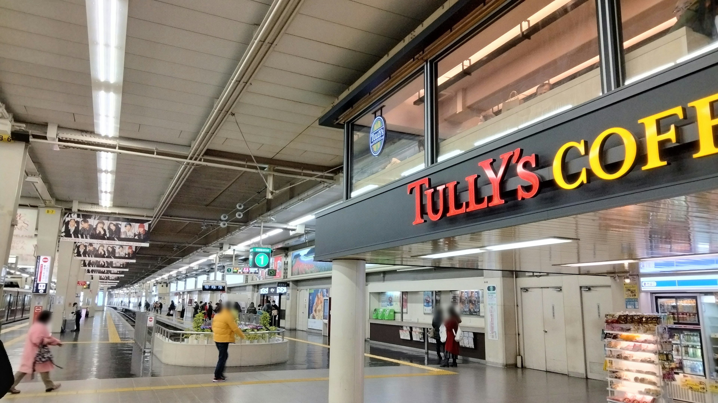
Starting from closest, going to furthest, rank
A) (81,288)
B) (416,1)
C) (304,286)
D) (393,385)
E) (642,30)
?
(642,30)
(416,1)
(393,385)
(304,286)
(81,288)

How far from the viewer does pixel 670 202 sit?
310 centimetres

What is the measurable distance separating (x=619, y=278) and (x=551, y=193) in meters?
7.39

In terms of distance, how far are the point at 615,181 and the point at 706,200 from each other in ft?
1.72

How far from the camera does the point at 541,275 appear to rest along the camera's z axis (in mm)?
12016

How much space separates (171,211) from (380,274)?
352 inches

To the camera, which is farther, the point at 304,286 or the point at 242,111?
the point at 304,286

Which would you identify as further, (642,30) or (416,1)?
(416,1)

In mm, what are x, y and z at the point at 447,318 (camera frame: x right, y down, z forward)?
(2404, 3178, 13008)

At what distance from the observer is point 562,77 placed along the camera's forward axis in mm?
3990

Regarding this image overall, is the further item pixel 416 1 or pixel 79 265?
pixel 79 265

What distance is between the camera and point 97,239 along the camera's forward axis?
14.6 m

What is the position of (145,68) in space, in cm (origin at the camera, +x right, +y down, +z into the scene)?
(-319, -199, 713)

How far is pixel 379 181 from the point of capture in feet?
21.0

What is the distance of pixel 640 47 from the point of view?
3.35 m

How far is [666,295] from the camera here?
875cm

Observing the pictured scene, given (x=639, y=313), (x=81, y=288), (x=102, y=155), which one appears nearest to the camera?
(x=639, y=313)

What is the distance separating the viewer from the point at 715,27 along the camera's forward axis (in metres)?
2.89

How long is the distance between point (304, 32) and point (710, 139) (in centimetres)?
479

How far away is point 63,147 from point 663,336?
1147cm

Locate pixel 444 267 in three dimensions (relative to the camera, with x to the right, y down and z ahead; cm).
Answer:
(192, 149, 1074)

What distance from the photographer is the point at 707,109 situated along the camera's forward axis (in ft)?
8.52

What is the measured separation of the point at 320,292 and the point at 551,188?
70.8ft
